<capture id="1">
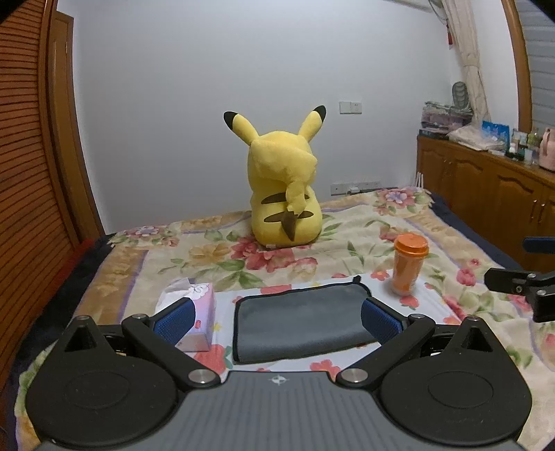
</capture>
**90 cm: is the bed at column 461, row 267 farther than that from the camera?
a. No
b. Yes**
a

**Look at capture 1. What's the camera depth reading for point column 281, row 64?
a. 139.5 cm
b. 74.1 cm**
a

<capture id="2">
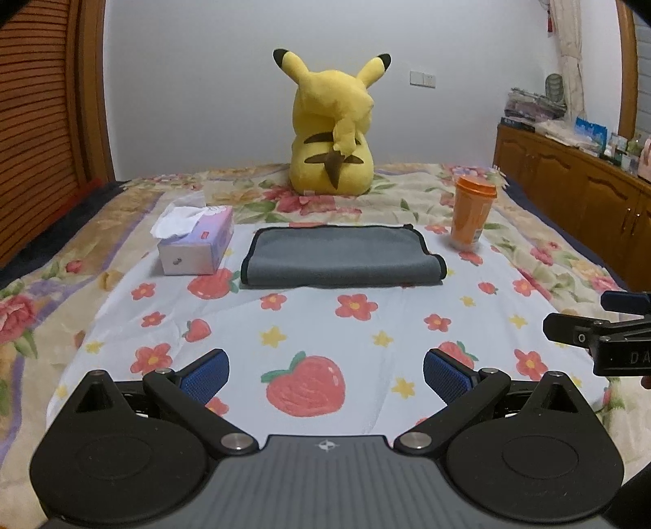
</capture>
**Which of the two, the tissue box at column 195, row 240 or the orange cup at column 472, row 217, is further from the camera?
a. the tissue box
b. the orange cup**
b

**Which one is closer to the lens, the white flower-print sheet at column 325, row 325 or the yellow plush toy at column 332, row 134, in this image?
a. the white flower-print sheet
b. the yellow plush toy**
a

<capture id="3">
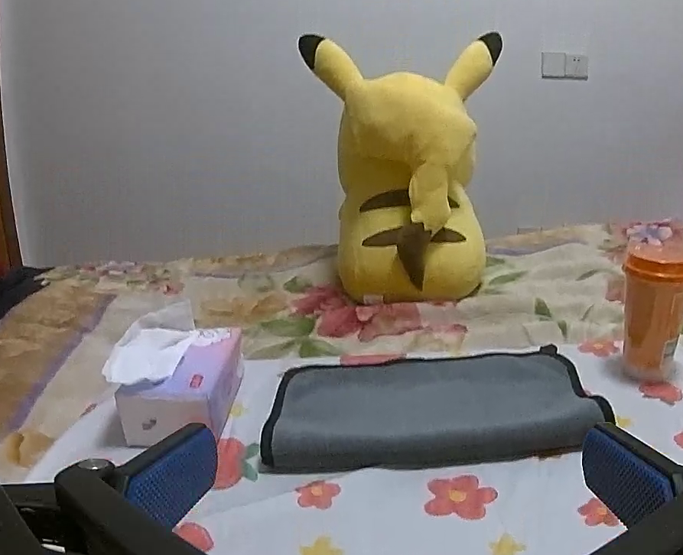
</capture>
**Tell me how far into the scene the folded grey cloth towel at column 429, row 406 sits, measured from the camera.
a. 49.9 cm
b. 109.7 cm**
a

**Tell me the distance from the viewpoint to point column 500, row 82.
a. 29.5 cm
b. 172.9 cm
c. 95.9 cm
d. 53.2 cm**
b

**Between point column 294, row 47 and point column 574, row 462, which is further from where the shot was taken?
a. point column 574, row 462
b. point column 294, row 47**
b

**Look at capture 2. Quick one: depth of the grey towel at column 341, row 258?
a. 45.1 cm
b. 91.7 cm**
a

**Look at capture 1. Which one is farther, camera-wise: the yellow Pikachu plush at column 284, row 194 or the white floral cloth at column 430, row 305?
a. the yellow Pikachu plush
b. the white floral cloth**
a

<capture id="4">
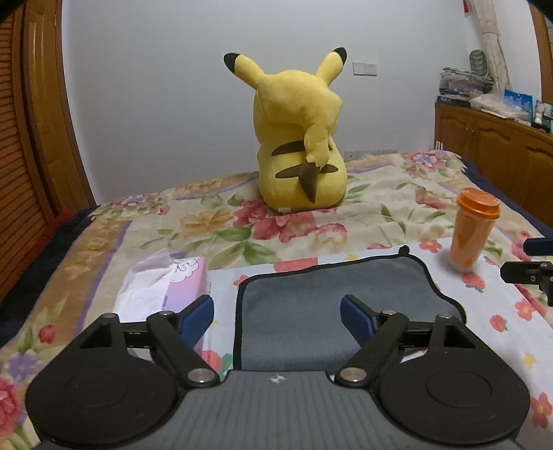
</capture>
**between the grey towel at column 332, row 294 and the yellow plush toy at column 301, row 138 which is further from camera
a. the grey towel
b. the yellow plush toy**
b

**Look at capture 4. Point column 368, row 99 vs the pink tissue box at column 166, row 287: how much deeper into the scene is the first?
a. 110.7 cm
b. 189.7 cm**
a

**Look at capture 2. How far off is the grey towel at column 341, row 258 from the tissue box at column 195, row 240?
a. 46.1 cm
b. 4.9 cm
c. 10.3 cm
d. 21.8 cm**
d

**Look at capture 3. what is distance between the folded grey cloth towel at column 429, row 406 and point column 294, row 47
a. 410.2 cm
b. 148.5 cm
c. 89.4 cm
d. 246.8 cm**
b

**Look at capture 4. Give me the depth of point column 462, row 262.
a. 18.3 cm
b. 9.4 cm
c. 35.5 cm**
c

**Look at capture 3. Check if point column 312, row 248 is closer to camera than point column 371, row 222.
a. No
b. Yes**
a

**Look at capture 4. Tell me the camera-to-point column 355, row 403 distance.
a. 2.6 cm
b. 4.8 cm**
b

